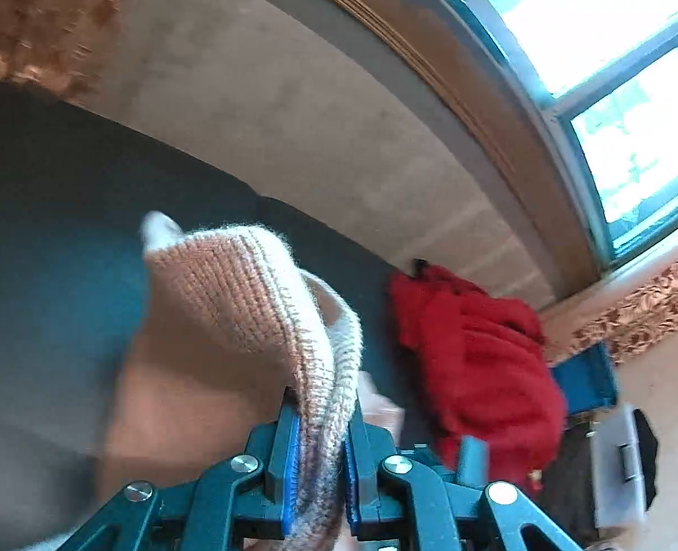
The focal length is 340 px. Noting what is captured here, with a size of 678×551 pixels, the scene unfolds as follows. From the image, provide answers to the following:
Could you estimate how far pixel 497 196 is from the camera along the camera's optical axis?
717 millimetres

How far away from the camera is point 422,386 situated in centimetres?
56.4

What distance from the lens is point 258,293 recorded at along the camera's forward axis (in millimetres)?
112

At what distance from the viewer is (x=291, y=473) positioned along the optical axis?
7.2 centimetres

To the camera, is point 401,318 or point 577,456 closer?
point 401,318

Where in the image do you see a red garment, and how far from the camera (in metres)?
(473, 357), 0.564 metres

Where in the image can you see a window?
(607,27)

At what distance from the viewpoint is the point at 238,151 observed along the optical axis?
1.934ft

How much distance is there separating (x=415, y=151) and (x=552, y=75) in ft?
1.27

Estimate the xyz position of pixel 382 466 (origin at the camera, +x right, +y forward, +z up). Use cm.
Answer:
(1.1, 7.4, -4.6)

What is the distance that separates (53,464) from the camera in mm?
167

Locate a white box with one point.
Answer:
[618, 474]

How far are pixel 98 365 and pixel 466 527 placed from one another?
299mm

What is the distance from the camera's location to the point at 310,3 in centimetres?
38.4

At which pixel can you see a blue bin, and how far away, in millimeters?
(587,379), 895 millimeters

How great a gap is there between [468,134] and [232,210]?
460mm

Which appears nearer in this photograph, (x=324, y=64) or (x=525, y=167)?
(x=324, y=64)

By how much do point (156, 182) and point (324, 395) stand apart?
0.39 metres

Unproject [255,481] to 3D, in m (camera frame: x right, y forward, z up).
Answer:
(-0.019, 0.069, -0.048)

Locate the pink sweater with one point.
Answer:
(266,295)

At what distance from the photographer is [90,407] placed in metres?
0.21
